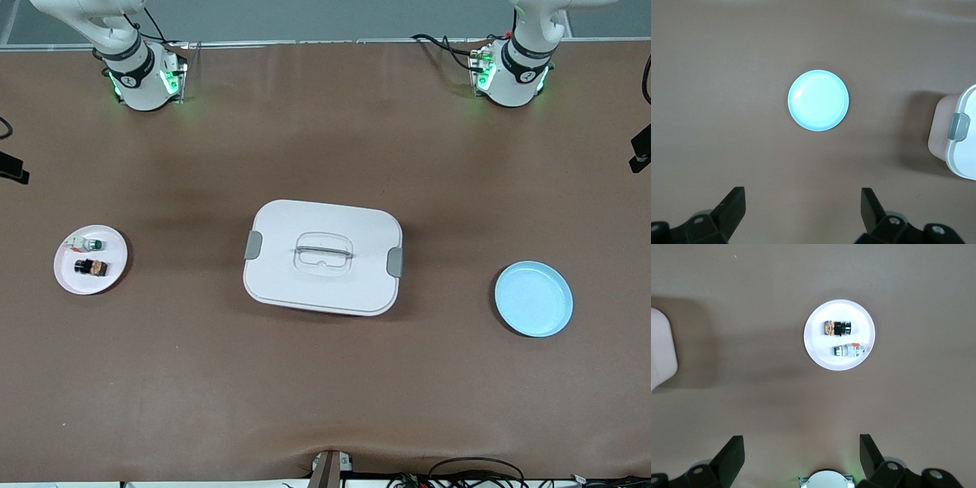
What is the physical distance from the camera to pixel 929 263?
1.542ft

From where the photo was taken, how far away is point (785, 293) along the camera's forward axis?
1.634 ft

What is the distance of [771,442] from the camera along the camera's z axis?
2.105 feet

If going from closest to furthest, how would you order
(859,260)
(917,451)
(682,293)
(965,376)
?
(859,260) < (682,293) < (965,376) < (917,451)

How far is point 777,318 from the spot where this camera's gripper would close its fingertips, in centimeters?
40.9

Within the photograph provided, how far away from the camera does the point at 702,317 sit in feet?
1.705

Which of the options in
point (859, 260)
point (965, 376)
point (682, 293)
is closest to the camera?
point (859, 260)

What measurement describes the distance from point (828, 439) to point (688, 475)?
0.575 m

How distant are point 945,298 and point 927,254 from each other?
11.7cm

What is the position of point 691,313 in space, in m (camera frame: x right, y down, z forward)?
(-0.327, -0.142, 0.517)

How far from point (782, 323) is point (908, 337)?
1.115ft

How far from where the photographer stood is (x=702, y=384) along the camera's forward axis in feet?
1.908

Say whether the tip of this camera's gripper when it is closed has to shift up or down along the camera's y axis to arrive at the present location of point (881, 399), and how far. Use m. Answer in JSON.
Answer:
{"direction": "down", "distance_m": 0.037}

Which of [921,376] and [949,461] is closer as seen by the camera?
[921,376]

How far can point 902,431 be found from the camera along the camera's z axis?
2.033 ft

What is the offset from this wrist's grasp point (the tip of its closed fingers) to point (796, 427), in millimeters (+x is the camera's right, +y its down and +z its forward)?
(-46, 133, 458)

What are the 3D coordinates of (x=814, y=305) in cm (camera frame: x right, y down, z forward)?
(-0.1, -15.7, 50.7)

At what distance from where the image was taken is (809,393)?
0.584 meters

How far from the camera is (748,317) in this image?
0.518 metres

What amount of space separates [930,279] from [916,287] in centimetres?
3.4

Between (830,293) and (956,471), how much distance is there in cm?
72.3

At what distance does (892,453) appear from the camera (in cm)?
64.7

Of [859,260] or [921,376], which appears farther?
[921,376]

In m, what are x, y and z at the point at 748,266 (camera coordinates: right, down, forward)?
(-0.162, -0.246, 0.480)

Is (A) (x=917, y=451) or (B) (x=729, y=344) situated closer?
(B) (x=729, y=344)

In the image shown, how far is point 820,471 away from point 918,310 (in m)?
0.587

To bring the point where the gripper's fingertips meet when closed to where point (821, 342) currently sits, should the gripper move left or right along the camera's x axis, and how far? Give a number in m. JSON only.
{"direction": "right", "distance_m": 0.029}
